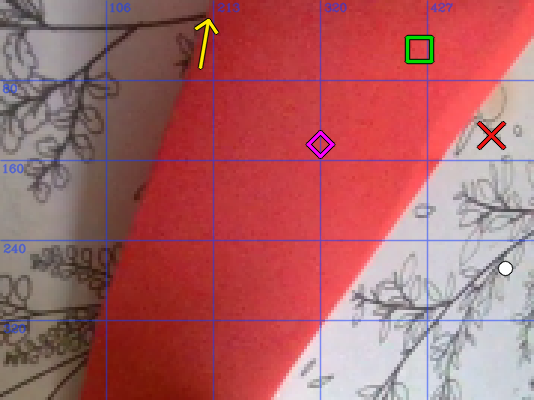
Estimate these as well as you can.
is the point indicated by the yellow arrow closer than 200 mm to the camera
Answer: yes
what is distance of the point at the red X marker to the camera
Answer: 130 mm
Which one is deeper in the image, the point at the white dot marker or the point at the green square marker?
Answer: the point at the white dot marker
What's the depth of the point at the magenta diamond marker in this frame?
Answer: 94 mm
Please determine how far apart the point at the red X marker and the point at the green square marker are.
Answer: 36 mm
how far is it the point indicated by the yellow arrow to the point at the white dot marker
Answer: 90 mm
